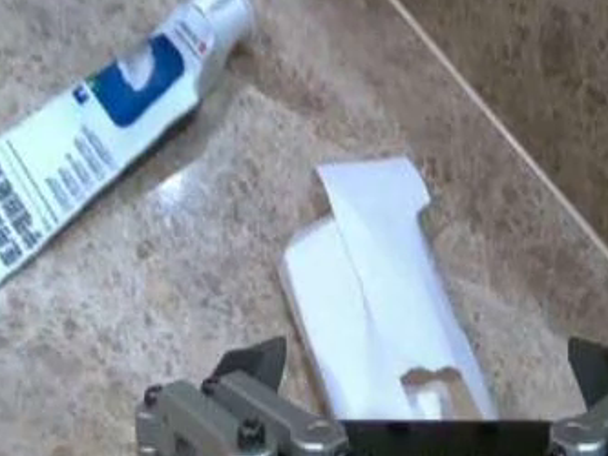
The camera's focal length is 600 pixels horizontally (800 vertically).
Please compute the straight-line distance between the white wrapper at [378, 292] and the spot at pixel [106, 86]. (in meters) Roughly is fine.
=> 0.15m
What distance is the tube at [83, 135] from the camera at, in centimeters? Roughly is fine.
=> 28cm
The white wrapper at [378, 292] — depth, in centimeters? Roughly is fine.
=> 24cm
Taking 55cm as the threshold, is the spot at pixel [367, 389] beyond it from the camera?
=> no
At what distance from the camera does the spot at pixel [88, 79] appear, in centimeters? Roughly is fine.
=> 29cm
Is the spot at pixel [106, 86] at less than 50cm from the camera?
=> yes
